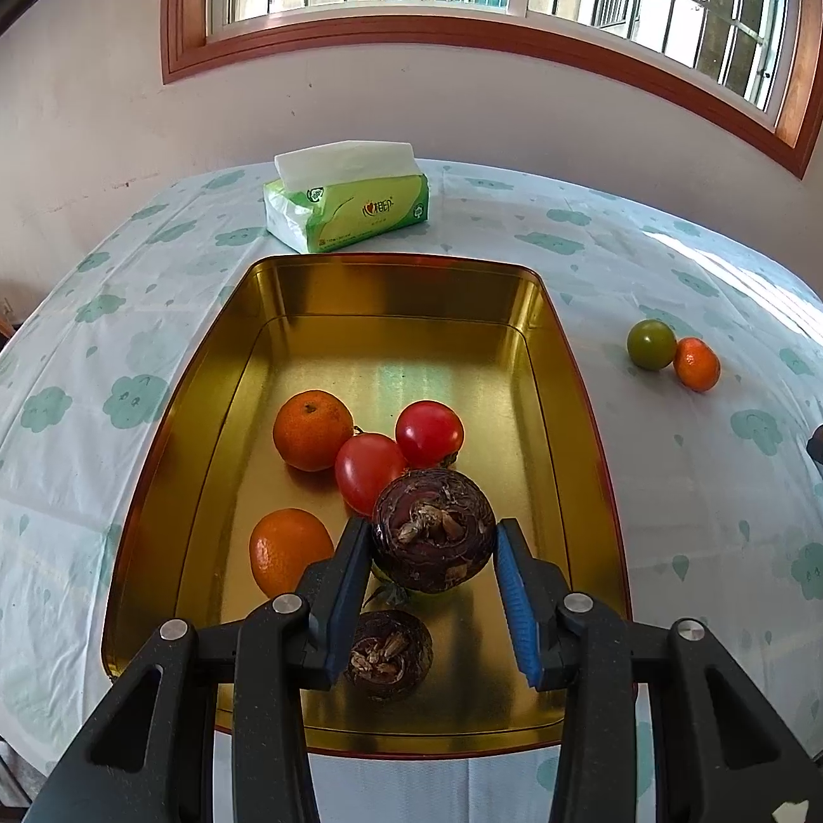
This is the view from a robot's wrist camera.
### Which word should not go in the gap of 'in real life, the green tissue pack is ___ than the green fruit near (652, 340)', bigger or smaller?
smaller

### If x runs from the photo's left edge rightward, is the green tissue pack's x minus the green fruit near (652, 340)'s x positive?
no

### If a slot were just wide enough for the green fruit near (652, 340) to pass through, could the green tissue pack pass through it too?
no

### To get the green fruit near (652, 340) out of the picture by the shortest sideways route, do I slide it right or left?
right

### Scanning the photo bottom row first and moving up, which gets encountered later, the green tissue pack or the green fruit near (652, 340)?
the green tissue pack

